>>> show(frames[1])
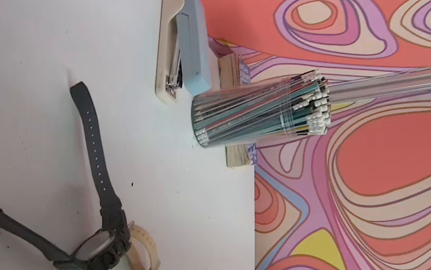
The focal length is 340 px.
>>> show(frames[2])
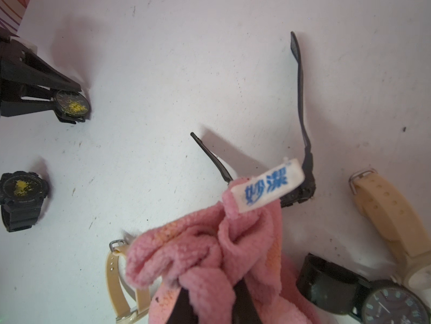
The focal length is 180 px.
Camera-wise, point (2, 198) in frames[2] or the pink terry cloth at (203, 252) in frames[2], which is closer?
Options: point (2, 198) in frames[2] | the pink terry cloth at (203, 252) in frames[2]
the pink terry cloth at (203, 252) in frames[2]
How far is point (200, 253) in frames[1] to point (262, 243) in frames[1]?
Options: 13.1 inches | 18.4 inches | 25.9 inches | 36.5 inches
13.1 inches
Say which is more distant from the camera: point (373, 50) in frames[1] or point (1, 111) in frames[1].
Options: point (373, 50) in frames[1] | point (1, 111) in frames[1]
point (373, 50) in frames[1]
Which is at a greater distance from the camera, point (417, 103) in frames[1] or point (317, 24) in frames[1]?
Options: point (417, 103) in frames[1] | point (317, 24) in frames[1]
point (417, 103) in frames[1]
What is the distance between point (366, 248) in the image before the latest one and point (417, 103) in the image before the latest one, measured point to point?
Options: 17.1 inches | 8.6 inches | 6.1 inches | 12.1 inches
12.1 inches
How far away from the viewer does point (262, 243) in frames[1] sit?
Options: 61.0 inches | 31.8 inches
31.8 inches
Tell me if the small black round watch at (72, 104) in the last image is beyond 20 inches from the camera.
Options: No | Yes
No
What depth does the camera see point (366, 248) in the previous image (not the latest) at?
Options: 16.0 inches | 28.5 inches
28.5 inches
